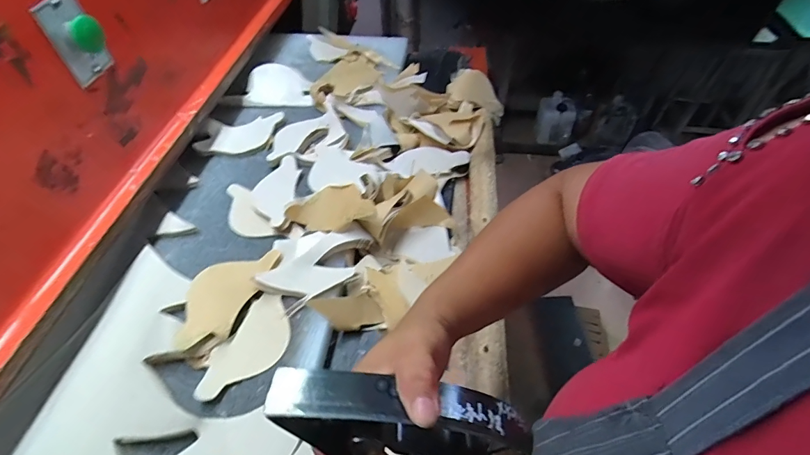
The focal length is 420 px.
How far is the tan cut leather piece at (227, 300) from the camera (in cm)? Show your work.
Edge pixels: (175, 348), (280, 253)
True size ≈ 18.4 cm
Size in pixels = √((280 − 175)² + (348 − 253)²) = 142 px
Depth = focal length × true size / size in pixels = 420 × 18.4 / 142 = 54.4 cm
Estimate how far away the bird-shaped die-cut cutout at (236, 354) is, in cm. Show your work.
Edge pixels: (281, 297), (196, 400)
True size ≈ 16.1 cm
Size in pixels = √((281 − 196)² + (400 − 297)²) = 134 px
Depth = focal length × true size / size in pixels = 420 × 16.1 / 134 = 50.5 cm
